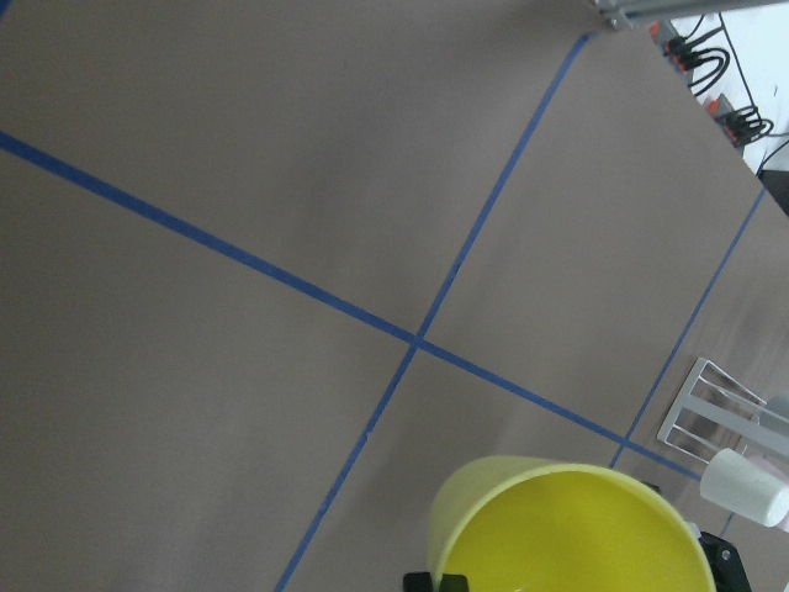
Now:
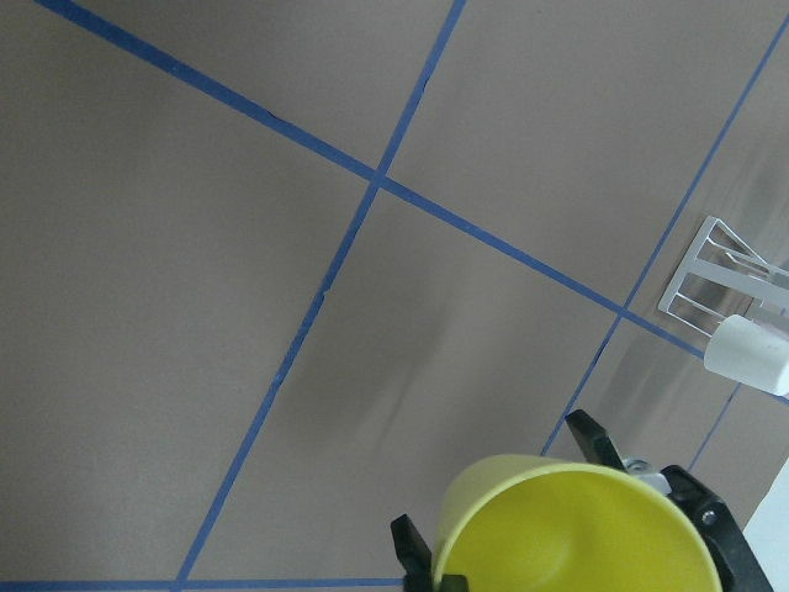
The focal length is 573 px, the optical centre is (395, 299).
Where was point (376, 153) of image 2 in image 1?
[416, 322]
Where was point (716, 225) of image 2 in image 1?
[707, 365]
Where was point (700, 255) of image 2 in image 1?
[694, 392]
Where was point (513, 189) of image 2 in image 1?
[527, 343]
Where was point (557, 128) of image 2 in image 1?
[565, 294]
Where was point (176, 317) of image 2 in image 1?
[249, 458]
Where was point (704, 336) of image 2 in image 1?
[701, 462]
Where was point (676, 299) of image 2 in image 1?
[673, 430]
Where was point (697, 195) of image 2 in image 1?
[688, 340]
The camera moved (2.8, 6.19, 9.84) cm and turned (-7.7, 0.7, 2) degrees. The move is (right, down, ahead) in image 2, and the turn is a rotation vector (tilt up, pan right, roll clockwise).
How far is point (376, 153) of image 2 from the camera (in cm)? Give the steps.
In image 1: (416, 322)
Lens distortion: small
Corrected for the turn = (416, 322) rotated by (7.7, -0.7, -2) degrees = (408, 244)
Disparity in y = 244 - 153 = 91 px
Pixels from centre = 244 - 299 = -55 px
Depth = (focal length * move down - pixels from centre * move ahead) / disparity = (573 * 6.19 - (-55) * 9.84) / 91 = (3546.87 - (-541.2)) / 91 = 4088.07 / 91 = 44.9 cm
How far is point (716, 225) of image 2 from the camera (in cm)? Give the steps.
In image 1: (707, 365)
Lens distortion: small
Corrected for the turn = (707, 365) rotated by (7.7, -0.7, -2) degrees = (697, 277)
Disparity in y = 277 - 225 = 52 px
Pixels from centre = 277 - 299 = -22 px
Depth = (focal length * move down - pixels from centre * move ahead) / disparity = (573 * 6.19 - (-22) * 9.84) / 52 = (3546.87 - (-216.48)) / 52 = 3763.35 / 52 = 72.4 cm
